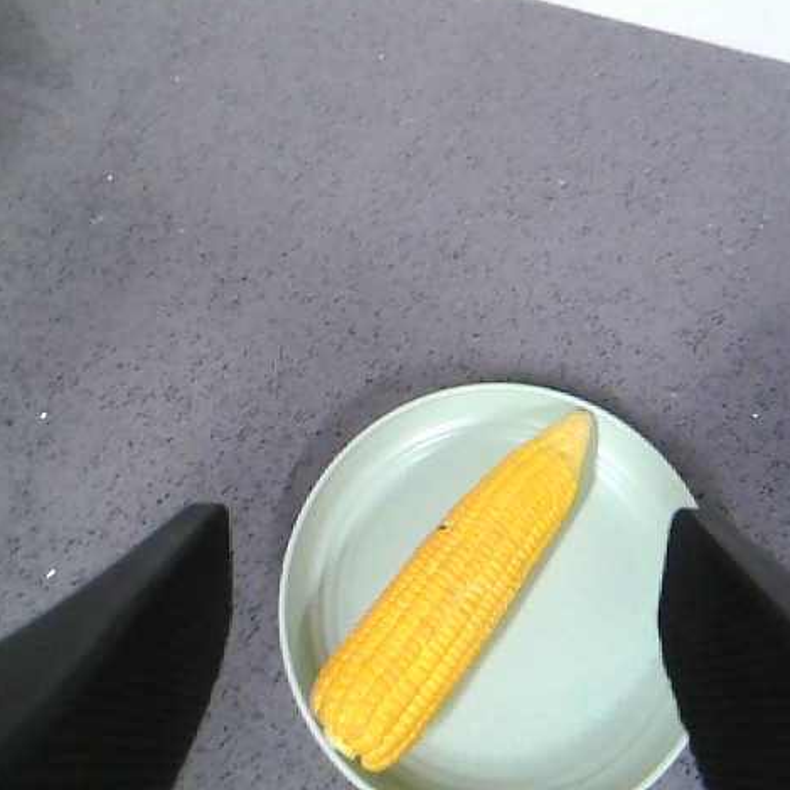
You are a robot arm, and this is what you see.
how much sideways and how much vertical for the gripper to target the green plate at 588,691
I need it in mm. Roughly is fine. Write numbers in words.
Right: fifty-eight millimetres, down: one hundred eighty-eight millimetres.

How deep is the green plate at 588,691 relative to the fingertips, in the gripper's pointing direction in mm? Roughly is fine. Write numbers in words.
One hundred seventy-eight millimetres.

